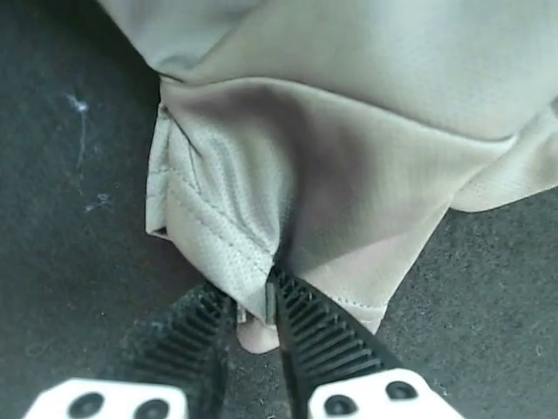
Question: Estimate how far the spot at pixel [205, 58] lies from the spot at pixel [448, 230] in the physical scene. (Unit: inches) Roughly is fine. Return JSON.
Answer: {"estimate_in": 4}

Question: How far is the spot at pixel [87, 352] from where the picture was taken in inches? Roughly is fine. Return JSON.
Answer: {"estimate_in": 6}

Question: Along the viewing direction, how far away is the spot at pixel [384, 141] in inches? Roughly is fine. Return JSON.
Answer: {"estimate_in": 4}

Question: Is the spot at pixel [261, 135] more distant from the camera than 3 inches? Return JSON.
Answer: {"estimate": true}

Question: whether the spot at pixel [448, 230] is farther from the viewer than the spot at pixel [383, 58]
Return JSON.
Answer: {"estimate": true}

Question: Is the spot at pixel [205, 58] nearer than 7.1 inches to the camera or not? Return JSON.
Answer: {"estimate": true}

